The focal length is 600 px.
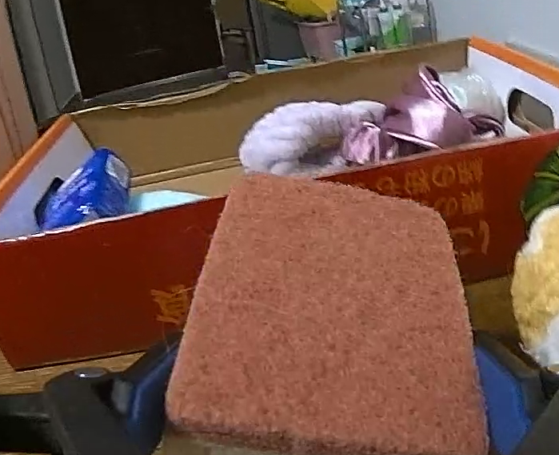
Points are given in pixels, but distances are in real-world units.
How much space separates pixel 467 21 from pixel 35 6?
3207mm

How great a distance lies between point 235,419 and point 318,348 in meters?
0.026

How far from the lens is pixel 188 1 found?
440.4 centimetres

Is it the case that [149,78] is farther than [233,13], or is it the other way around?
[149,78]

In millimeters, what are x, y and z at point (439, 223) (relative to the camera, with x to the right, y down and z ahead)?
(49, -1, 179)

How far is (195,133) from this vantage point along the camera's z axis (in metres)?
0.457

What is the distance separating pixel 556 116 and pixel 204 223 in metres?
0.216

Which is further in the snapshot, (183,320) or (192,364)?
(183,320)

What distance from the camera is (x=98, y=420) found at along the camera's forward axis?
0.087 m

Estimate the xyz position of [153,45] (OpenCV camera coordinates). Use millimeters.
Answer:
(-1010, -1424, 4519)

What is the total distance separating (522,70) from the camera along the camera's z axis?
36.0 cm

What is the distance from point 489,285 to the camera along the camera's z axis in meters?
0.267

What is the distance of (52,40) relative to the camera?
4.079 meters

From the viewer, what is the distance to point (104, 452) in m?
0.077

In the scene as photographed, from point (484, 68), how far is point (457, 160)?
0.701 ft

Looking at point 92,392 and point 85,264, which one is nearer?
point 92,392

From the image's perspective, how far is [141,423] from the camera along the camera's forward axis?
0.350 ft

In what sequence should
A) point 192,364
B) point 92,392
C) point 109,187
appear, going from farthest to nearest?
point 109,187 → point 192,364 → point 92,392

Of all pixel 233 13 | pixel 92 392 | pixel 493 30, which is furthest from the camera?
pixel 233 13

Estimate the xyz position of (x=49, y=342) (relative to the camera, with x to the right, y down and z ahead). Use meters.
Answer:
(-0.110, 0.055, 0.267)

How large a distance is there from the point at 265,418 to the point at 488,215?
176mm

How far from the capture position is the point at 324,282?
14.7 cm

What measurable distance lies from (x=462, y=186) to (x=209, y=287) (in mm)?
146
